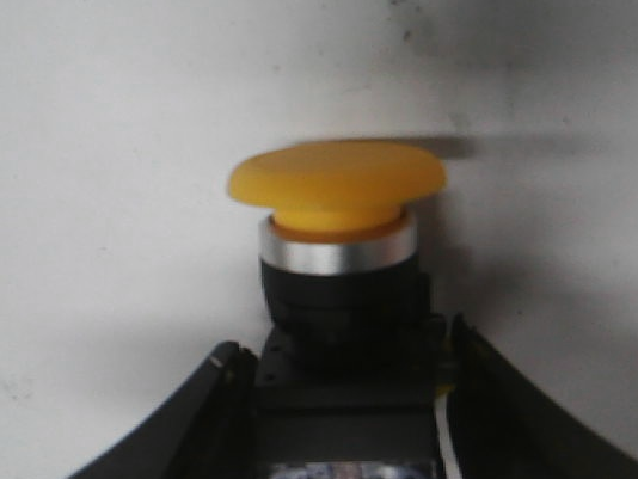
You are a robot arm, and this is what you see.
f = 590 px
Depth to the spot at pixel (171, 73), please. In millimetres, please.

The depth of the spot at pixel (171, 73) is 127 millimetres.

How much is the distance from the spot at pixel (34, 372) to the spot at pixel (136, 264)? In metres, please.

The segment joining the spot at pixel (34, 372) and the spot at pixel (136, 264) has a length of 0.043 metres.

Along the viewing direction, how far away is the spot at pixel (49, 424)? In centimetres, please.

From the lens, the spot at pixel (49, 424) is about 16.0 centimetres away.

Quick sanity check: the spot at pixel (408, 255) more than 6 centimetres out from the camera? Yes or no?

Yes.

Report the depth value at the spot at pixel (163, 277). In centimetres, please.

The camera sees the spot at pixel (163, 277) at a depth of 14.2 centimetres.

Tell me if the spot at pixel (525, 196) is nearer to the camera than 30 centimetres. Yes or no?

Yes.

